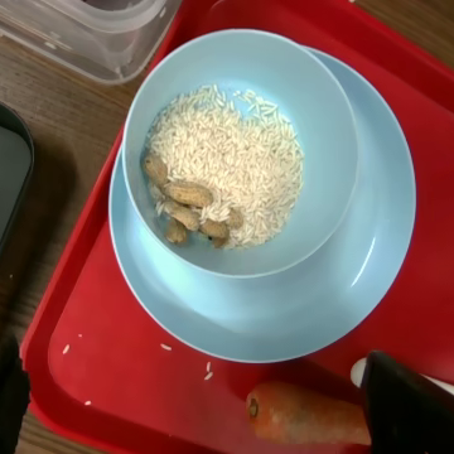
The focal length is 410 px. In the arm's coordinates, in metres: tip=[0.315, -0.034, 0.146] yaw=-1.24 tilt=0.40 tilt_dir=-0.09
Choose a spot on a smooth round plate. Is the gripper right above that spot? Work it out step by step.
Smooth round plate: pixel (371, 240)
Spot straight below the gripper: (148, 261)
Gap right in the image: about 0.142 m
Gap up in the image: about 0.011 m
Image right, in the arm's axes = (cos(yaw), sin(yaw)) = (cos(-1.24), sin(-1.24)) = (0.325, -0.946)
Image up, in the arm's axes = (-sin(yaw), cos(yaw)) = (0.946, 0.325)
Move = gap right * image right + gap up * image up = 0.142 * (0.325, -0.946) + 0.011 * (0.946, 0.325) = (0.057, -0.131) m
Target = tip + move = (0.315, -0.034) + (0.057, -0.131) = (0.372, -0.165) m
Length of the move = sqrt(0.057^2 + (-0.131)^2) = 0.143 m
Lined up (within 0.02 m)? 0.143 >= 0.02, so no
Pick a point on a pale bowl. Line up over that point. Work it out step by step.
Pale bowl: pixel (231, 76)
Spot straight below the gripper: (148, 261)
Gap right in the image: about 0.046 m
Gap up in the image: about 0.108 m
Image right, in the arm's axes = (cos(yaw), sin(yaw)) = (cos(-1.24), sin(-1.24)) = (0.325, -0.946)
Image up, in the arm's axes = (-sin(yaw), cos(yaw)) = (0.946, 0.325)
Move = gap right * image right + gap up * image up = 0.046 * (0.325, -0.946) + 0.108 * (0.946, 0.325) = (0.117, -0.008) m
Target = tip + move = (0.315, -0.034) + (0.117, -0.008) = (0.432, -0.042) m
Length of the move = sqrt(0.117^2 + (-0.008)^2) = 0.117 m
Lined up to begin with (within 0.02 m)? 0.117 >= 0.02, so no
